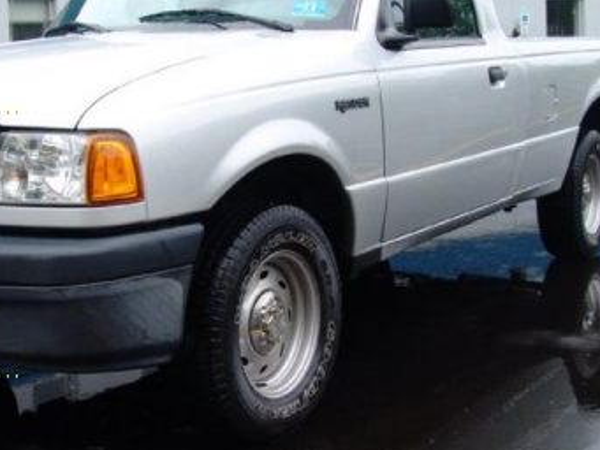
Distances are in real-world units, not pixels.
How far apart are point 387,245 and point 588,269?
241cm

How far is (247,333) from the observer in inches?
140

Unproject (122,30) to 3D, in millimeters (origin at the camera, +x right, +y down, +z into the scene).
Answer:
(-771, -845, 4441)

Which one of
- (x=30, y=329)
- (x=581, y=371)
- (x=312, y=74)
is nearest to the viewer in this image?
(x=30, y=329)

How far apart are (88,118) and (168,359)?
772mm

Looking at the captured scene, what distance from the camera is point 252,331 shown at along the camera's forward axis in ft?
11.8

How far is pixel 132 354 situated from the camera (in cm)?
306

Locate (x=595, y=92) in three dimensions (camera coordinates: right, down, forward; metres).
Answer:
(1.75, -0.79, 6.31)

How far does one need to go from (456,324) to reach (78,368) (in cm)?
264

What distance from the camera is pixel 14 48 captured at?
161 inches

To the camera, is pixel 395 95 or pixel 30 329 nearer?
pixel 30 329

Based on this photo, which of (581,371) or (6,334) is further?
(581,371)

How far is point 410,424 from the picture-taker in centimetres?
390

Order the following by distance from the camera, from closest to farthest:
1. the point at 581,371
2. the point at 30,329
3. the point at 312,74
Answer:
the point at 30,329
the point at 312,74
the point at 581,371

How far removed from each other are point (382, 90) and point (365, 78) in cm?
13

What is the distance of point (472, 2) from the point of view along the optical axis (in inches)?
206

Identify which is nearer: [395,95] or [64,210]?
[64,210]

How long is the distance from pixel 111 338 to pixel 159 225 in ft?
1.24

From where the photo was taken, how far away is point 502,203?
5311 millimetres

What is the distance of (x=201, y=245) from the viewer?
10.9ft

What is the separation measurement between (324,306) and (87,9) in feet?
6.56

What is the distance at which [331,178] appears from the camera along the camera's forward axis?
3.90m

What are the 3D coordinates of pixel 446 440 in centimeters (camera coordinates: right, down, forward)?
(51, 76, 374)
